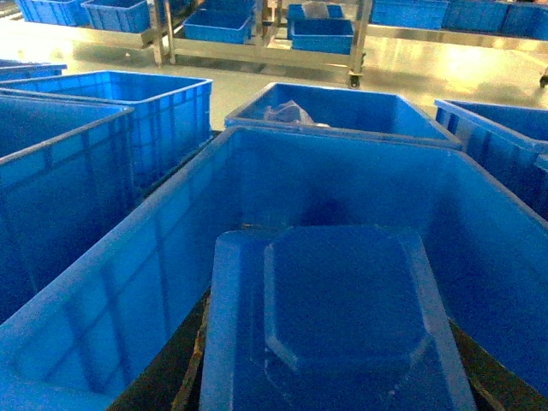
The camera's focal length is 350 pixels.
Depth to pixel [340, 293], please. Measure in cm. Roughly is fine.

approx. 6 cm

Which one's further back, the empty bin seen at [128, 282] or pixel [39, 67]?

pixel [39, 67]

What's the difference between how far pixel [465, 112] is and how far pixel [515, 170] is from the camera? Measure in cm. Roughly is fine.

approx. 18 cm

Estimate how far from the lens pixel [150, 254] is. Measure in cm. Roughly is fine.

approx. 25 cm

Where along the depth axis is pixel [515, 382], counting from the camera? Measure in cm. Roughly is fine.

approx. 6 cm

